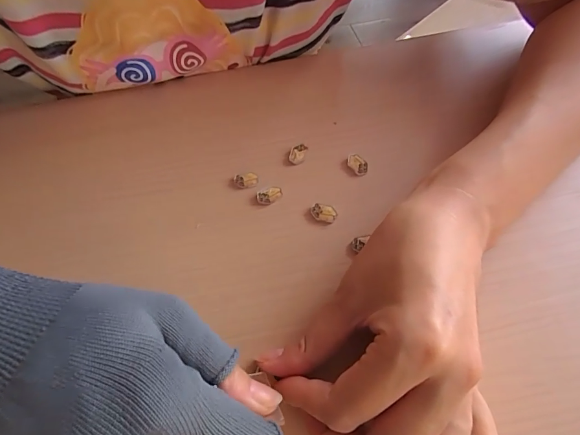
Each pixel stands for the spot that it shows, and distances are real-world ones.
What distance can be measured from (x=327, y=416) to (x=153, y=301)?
0.277 ft

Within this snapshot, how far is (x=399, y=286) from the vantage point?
5.75 inches

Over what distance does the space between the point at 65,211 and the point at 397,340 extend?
0.762ft

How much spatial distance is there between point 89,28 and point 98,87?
0.053 meters

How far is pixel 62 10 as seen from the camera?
0.217m

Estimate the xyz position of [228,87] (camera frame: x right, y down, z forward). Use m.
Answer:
(-0.049, -0.105, 0.294)

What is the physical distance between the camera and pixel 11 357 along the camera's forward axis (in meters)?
0.128

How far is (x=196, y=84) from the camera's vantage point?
0.294 meters

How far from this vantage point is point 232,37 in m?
0.262

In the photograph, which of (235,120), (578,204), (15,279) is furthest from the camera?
(235,120)

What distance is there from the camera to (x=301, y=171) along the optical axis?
246 millimetres

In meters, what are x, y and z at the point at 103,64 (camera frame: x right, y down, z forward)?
(-0.131, -0.107, 0.255)

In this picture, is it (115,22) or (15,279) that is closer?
(15,279)

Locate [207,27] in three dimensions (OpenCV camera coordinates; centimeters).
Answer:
(-5.7, -13.1, 25.1)

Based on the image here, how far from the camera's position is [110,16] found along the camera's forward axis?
225mm

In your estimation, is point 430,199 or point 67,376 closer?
point 67,376

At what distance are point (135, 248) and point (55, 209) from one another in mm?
68

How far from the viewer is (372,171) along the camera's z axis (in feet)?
0.793

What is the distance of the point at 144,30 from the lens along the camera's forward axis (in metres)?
0.240

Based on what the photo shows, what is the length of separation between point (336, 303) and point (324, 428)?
5.2 cm

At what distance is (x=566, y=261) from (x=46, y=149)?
0.356 m

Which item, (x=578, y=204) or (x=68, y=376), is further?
(x=578, y=204)

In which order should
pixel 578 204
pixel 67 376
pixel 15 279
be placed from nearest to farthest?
pixel 67 376 < pixel 15 279 < pixel 578 204
